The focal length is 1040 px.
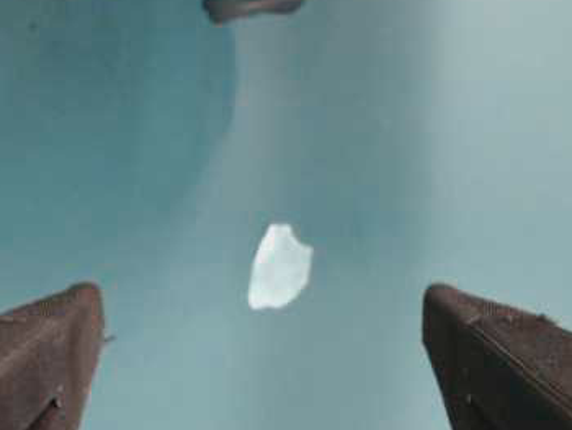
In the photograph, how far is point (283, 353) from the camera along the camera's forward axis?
0.709 feet

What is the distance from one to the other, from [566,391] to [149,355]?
0.12 m

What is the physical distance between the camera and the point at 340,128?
222mm

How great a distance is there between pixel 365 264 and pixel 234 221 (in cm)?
2.9

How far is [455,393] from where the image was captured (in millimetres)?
149

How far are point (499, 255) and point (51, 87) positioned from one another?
0.331 ft

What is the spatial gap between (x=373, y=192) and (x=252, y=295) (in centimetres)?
3.4

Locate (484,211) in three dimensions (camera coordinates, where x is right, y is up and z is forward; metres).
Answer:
(0.043, 0.001, 0.223)

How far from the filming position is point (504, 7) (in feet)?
0.75

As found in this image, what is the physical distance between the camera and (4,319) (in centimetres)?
14.0

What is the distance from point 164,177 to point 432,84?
61 millimetres

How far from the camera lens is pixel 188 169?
0.715 ft

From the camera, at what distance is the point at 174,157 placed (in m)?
0.22

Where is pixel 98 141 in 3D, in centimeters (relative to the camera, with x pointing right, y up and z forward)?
(-3.9, 1.5, 21.7)

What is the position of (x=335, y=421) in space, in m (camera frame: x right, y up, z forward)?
(0.010, -0.043, 0.216)

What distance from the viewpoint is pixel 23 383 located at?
12.4 centimetres

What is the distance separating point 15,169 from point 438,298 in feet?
0.33

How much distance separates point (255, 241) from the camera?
0.22 m
